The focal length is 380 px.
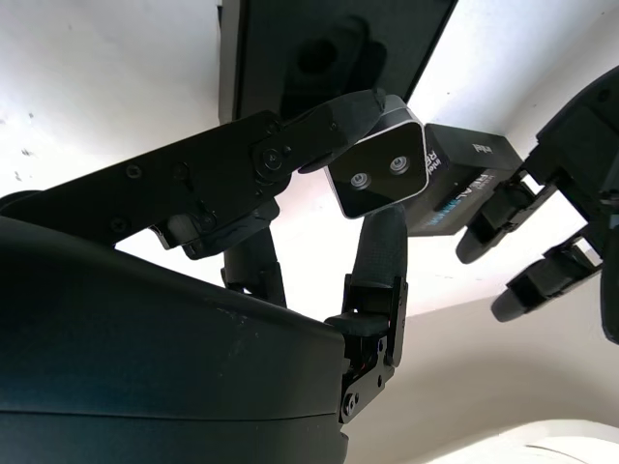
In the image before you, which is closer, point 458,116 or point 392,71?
point 392,71

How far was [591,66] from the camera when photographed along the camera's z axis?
0.856ft

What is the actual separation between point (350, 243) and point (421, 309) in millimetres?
381

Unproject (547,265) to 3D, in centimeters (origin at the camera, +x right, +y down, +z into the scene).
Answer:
(13.4, 1.9, 21.9)

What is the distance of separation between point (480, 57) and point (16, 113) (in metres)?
0.247

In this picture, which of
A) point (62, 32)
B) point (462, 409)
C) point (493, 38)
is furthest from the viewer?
point (462, 409)

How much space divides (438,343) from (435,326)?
3.3cm

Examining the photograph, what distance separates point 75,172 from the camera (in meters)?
0.213

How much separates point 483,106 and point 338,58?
150 mm

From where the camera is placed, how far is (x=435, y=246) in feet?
1.514

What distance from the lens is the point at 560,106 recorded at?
28.7cm

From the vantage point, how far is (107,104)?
0.608ft

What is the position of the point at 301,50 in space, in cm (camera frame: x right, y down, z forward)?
(-0.6, -7.1, 14.7)

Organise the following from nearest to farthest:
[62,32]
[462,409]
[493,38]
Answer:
[62,32] < [493,38] < [462,409]

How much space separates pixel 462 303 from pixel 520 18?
2.028 ft

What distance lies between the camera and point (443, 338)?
0.727 m

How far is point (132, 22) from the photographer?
0.159m

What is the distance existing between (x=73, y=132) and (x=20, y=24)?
55 millimetres

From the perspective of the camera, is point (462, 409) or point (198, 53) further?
point (462, 409)

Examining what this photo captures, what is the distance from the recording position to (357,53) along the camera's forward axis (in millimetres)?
155

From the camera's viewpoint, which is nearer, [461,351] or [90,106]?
[90,106]

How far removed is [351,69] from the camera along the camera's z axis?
0.161m

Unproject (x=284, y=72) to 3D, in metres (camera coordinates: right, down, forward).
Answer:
(-0.013, -0.065, 0.153)
